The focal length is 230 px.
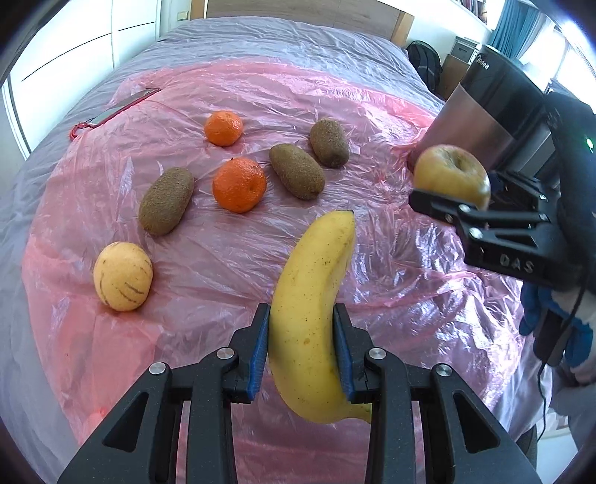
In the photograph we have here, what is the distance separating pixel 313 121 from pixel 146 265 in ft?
0.862

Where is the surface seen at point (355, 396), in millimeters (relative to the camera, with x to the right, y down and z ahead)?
(18, 47, 62)

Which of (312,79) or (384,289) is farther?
(312,79)

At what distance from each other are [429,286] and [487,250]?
0.318 ft

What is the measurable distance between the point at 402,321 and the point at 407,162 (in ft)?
0.789

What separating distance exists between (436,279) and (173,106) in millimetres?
389

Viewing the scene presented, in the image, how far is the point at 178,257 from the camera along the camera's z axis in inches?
6.35

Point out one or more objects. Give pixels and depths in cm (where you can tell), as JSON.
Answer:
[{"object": "dark steel canister", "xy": [495, 111]}, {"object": "pale striped fruit", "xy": [122, 275], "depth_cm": 12.2}, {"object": "apple", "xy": [450, 177], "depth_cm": 12.4}, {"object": "pink sheet", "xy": [223, 260], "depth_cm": 16.1}, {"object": "banana", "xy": [311, 316], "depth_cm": 9.9}]

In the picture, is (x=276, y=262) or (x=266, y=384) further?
(x=276, y=262)

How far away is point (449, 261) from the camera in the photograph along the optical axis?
194mm

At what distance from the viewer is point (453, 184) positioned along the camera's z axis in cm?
12.4

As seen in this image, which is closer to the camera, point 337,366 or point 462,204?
point 337,366

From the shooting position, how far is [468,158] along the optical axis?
13.0cm

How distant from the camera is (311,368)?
87 millimetres

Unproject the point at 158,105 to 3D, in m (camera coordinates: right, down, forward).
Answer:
(-0.214, -0.222, 0.245)

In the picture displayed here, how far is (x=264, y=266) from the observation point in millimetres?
161

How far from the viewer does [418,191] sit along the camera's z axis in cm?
14.0

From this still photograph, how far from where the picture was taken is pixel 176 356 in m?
0.114
